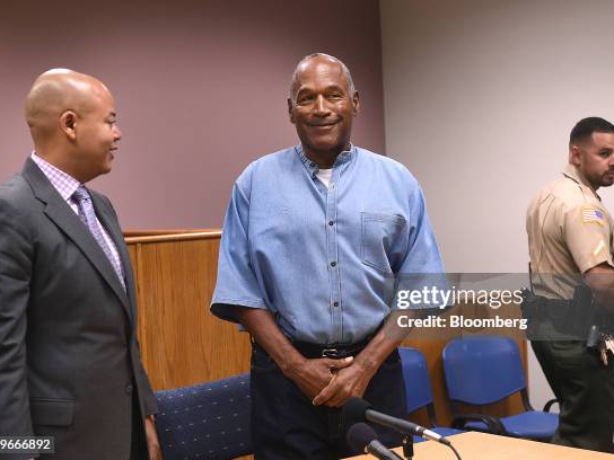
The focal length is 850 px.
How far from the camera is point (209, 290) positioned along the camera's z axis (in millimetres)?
4118

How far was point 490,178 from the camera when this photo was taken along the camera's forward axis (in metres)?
6.77

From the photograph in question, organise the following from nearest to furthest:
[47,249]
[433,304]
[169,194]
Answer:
[47,249], [433,304], [169,194]

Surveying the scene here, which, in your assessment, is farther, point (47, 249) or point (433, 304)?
point (433, 304)

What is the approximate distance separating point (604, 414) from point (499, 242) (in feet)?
9.46

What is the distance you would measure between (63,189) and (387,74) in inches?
225

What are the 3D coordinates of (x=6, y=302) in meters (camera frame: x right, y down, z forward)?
(-0.72, 0.17, 2.04)

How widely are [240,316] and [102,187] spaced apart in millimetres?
3900

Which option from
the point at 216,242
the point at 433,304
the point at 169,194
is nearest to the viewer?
the point at 433,304

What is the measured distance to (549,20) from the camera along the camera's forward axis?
246 inches

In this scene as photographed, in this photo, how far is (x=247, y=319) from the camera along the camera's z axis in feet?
8.02

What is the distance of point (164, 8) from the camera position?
21.1 ft

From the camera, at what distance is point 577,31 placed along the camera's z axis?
606cm

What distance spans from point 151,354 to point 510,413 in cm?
237

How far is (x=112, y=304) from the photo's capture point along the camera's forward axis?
7.44ft

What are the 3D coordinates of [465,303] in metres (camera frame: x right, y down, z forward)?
(0.93, 0.44, 4.98)

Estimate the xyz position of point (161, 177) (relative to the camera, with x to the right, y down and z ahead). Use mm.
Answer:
(-1102, -399, 6469)

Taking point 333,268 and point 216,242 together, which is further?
point 216,242

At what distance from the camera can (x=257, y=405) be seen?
2.45 m

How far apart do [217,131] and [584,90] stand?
2798 mm

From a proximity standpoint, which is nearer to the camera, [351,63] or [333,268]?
[333,268]

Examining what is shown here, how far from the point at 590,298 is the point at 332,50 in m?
4.15

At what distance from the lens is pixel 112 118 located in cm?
239
